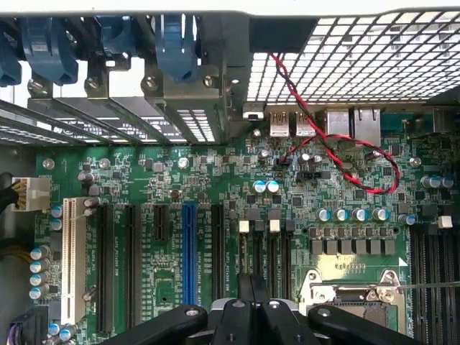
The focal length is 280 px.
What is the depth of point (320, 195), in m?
0.208
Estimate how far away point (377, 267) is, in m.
0.205
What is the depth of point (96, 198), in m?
0.207
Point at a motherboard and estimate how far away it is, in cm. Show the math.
Position in the image: (152, 229)
Edges: (36, 239), (408, 229)
Apparent size = √((408 − 36)² + (239 − 229)²) = 372 px
Actual size ≈ 27.5 cm
Distance from the camera = focal length × actual size / apparent size = 280 × 27.5 / 372 = 20.7 cm
